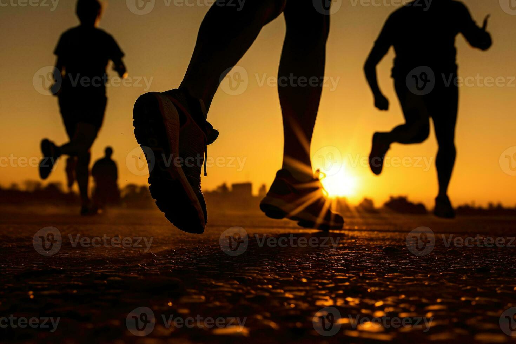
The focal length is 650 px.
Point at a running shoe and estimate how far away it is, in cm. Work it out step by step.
Position in the image: (163, 150)
Edges: (165, 93), (187, 232)
Size in pixels = √((187 − 165)² + (232 − 93)²) = 141 px
Actual size ≈ 28.0 cm
Depth = focal length × actual size ÷ size in pixels = 650 × 28.0 ÷ 141 = 129.1 cm
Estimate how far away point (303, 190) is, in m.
1.56
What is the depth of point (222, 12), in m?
1.36
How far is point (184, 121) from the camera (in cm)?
130.9
